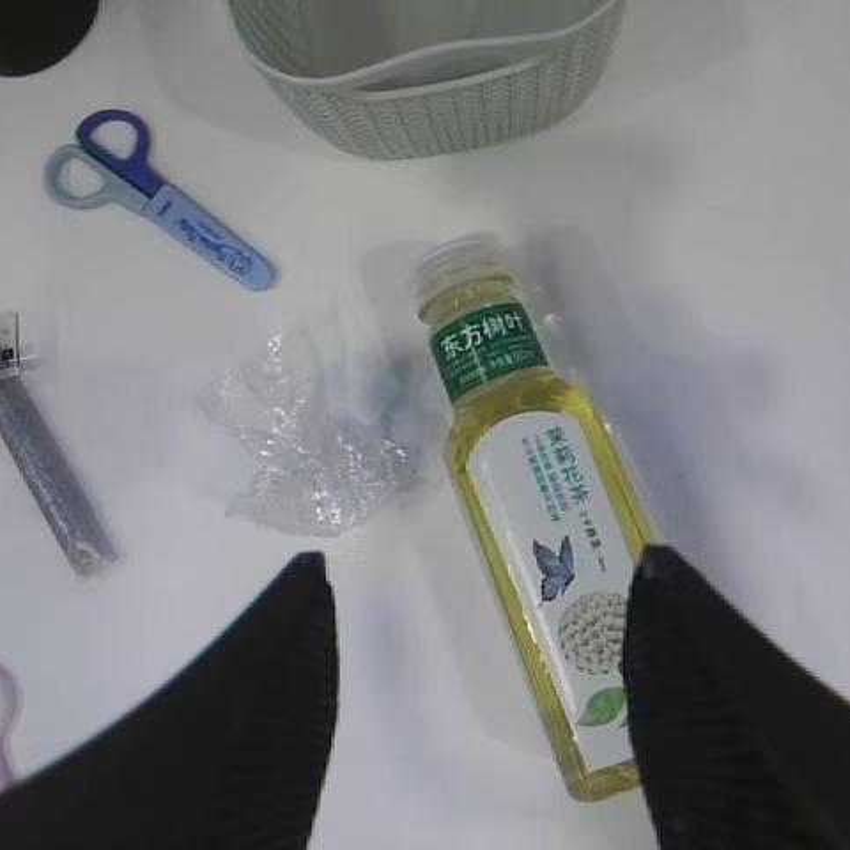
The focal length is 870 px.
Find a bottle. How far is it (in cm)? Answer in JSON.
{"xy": [533, 532], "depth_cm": 29.7}
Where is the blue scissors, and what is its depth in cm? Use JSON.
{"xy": [163, 199], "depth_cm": 39.6}
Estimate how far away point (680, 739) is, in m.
0.095
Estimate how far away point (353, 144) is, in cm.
36.7
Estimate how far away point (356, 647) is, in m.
0.355
